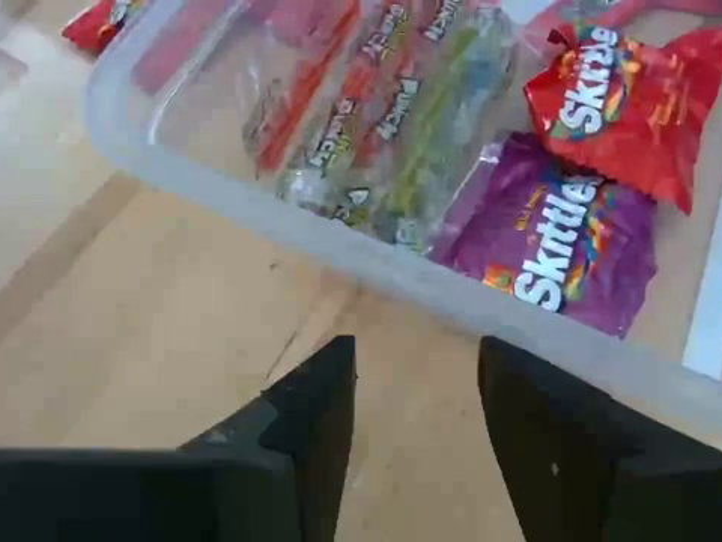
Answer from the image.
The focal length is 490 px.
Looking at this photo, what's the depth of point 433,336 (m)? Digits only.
0.170
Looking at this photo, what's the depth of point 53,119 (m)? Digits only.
0.211
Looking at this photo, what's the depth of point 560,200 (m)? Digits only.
0.162
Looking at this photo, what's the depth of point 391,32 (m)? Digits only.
0.205
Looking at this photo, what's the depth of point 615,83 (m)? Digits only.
0.169
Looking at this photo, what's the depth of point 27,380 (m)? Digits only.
0.170
